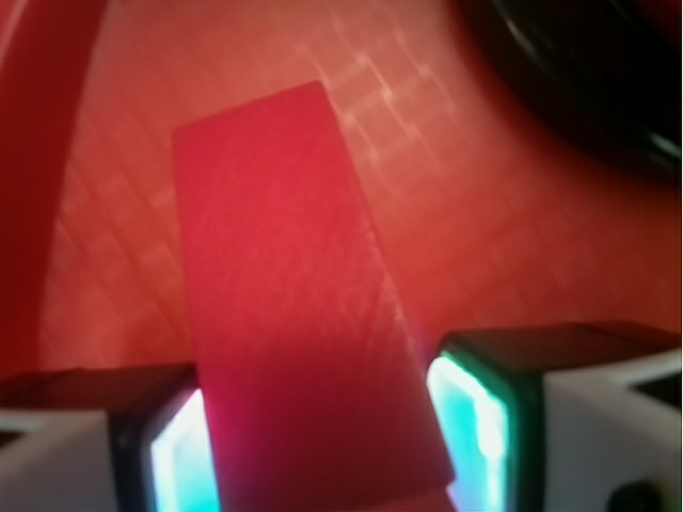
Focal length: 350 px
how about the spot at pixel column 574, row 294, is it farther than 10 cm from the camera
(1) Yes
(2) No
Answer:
(2) No
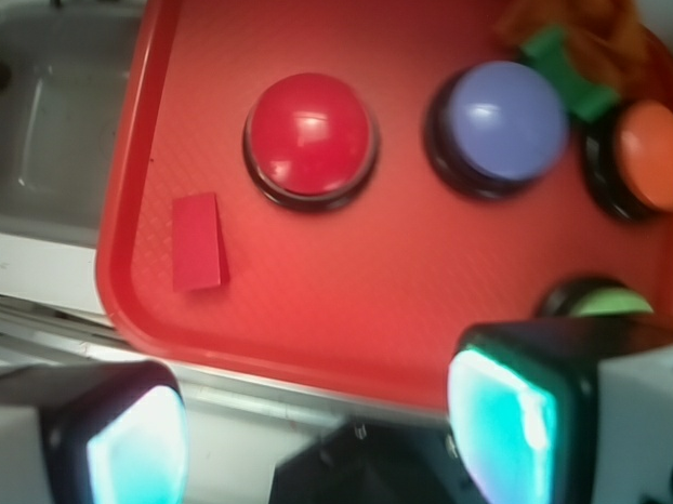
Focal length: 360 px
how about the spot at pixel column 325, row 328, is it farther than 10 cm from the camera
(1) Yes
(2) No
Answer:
(1) Yes
